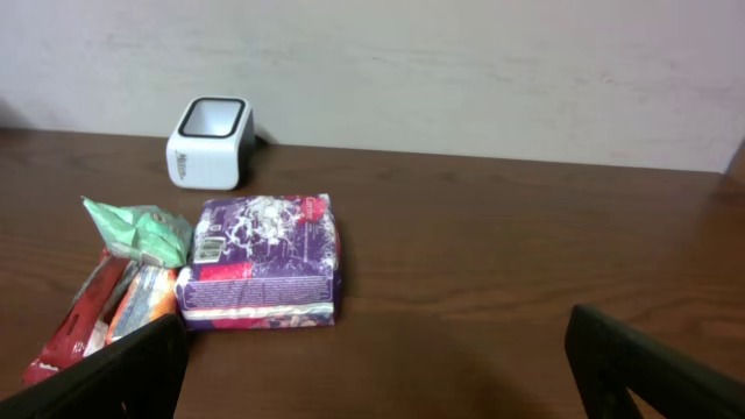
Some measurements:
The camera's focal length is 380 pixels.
Question: To center the gripper on the white barcode scanner, go left or right?
Answer: left

Question: How far do the fingertips need to slide left or right to match up with the purple snack pack, in centimetres? A rough figure will do.
Answer: 8 centimetres left

Question: Along the line the hand is pointing, how far ahead of the fingertips does the purple snack pack lie, in centimetres? A rough figure will do.
Answer: 15 centimetres

Question: What's the remaining forward stroke to the white barcode scanner, in centimetres? A rough figure will do.
Answer: 37 centimetres

